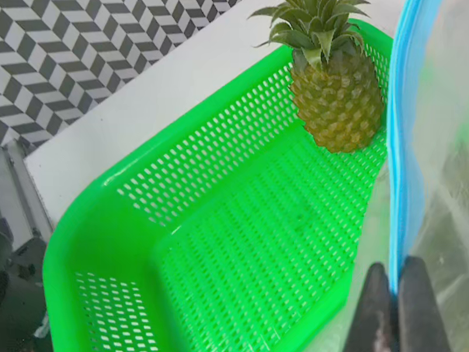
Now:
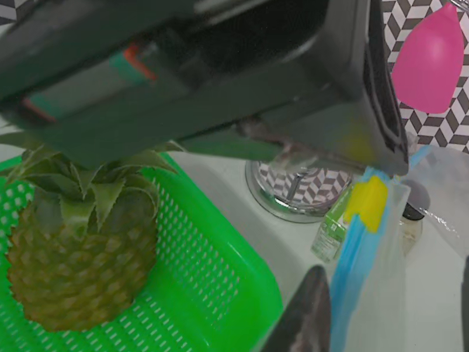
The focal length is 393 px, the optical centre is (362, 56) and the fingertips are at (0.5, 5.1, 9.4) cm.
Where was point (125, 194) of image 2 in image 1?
[340, 40]
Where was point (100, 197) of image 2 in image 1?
[322, 40]
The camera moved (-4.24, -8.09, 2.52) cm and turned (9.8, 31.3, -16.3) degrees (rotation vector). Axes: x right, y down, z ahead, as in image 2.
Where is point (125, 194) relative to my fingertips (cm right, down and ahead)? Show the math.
Same point in image 1: (340, 40)
Lens distortion: small, but non-square pixels can throw off triangulation
Depth ≈ 28.9 cm
Right of the camera ≈ -17.5 cm
Down from the camera ≈ 9.5 cm
Offset = (right, down, depth) - fingertips = (-17.5, 9.5, 28.9) - (0.5, 5.1, 9.4) = (-18.0, 4.4, 19.5) cm
Would closing now pinch that exact spot? no
